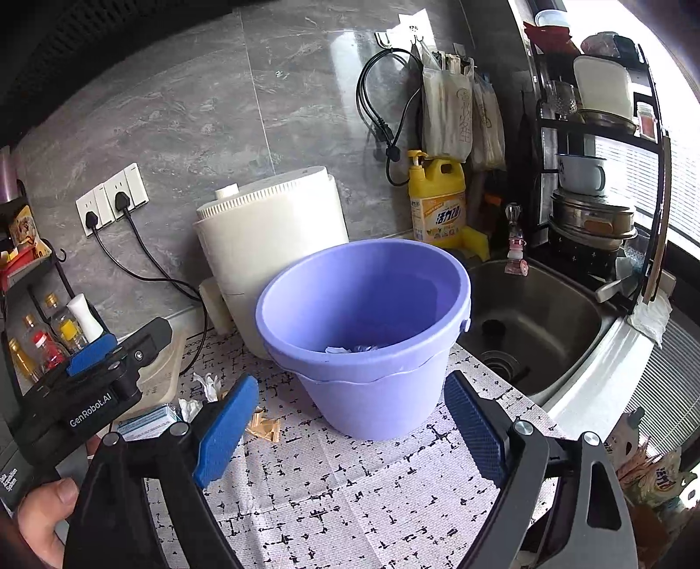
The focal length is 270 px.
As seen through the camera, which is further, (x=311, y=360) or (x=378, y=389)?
(x=378, y=389)

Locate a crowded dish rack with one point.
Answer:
(591, 210)

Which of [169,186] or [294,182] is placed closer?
[294,182]

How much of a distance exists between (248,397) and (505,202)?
2.285 feet

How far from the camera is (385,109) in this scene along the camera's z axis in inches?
18.56

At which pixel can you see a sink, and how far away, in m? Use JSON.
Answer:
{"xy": [538, 324], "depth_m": 0.517}

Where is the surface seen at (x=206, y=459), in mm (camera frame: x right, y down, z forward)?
(-43, 48, 61)

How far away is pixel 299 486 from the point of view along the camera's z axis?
239 mm

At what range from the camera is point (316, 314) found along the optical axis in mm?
330

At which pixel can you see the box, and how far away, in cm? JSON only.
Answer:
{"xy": [145, 420], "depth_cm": 25.6}

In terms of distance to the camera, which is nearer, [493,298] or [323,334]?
[323,334]

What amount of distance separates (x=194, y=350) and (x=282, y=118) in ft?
1.62

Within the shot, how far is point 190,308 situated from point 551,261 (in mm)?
818

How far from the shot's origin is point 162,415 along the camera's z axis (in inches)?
10.43

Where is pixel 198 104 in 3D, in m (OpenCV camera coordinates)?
(-0.284, -0.368, 0.344)

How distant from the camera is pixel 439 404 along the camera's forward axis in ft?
0.97

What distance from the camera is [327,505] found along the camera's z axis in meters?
0.22

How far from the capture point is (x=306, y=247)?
1.041 feet

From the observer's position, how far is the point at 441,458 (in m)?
0.24

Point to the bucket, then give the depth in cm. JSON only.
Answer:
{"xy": [363, 307], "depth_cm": 35.3}

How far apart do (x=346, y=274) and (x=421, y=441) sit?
0.715 feet
